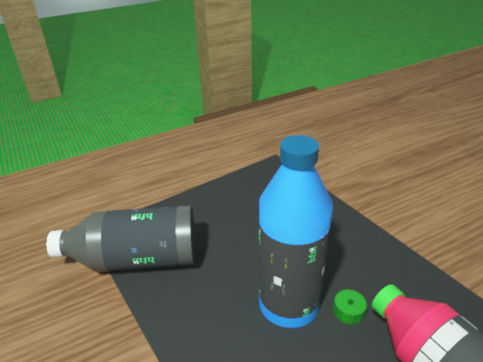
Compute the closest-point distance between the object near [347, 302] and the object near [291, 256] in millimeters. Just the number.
14
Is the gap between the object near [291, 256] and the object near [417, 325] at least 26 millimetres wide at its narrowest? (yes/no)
yes
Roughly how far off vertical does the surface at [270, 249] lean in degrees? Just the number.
0
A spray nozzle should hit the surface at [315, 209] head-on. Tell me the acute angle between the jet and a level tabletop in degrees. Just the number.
26
